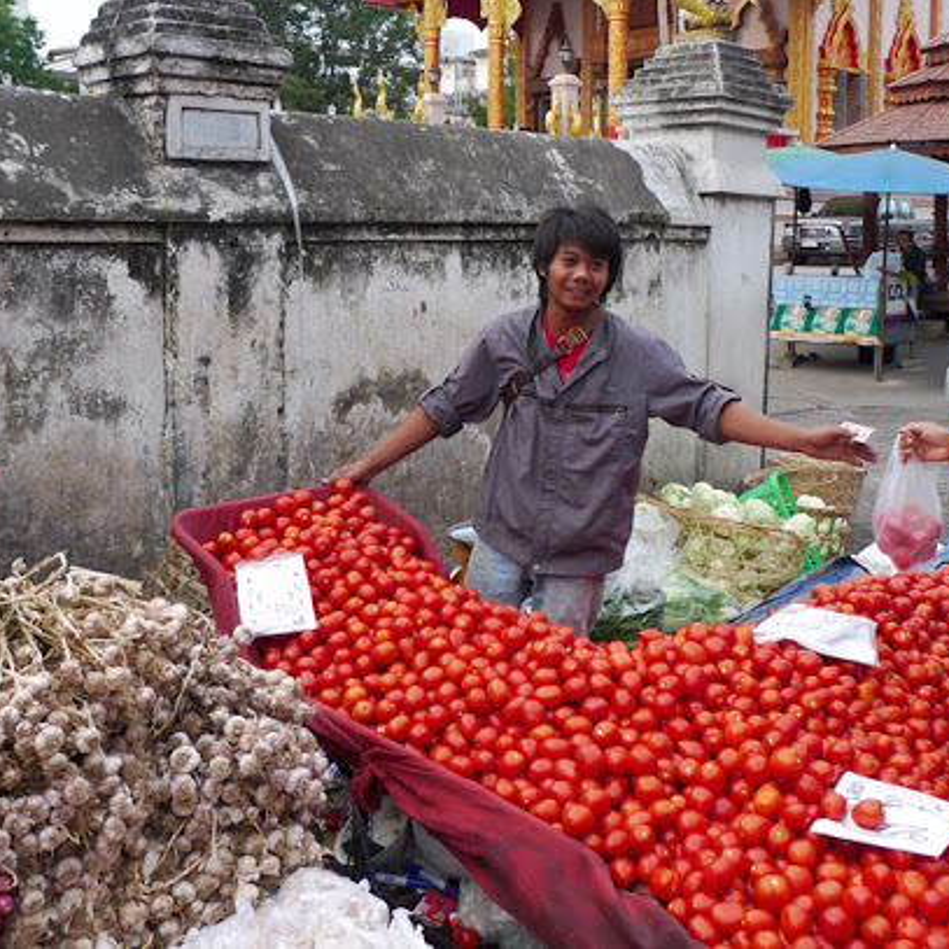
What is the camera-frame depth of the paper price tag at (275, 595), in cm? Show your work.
Opposite edges: (268, 556), (283, 635)
Actual size parallel to the image plane ≈ 24.0 cm
Apparent size = √((283 − 268)² + (635 − 556)²) = 80 px
Focal length ≈ 1190 px
Depth = focal length × actual size ÷ apparent size = 1190 × 24.0 ÷ 80 = 357.0 cm
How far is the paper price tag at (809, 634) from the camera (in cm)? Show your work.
Opposite edges: (753, 628), (878, 654)
Actual size parallel to the image plane ≈ 36.9 cm
Apparent size = √((878 − 753)² + (654 − 628)²) = 128 px
Depth = focal length × actual size ÷ apparent size = 1190 × 36.9 ÷ 128 = 343.1 cm
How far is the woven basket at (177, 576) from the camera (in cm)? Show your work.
Opposite edges: (145, 583), (211, 610)
Actual size parallel to the image plane ≈ 24.3 cm
Apparent size = √((211 − 145)² + (610 − 583)²) = 71 px
Depth = focal length × actual size ÷ apparent size = 1190 × 24.3 ÷ 71 = 407.3 cm
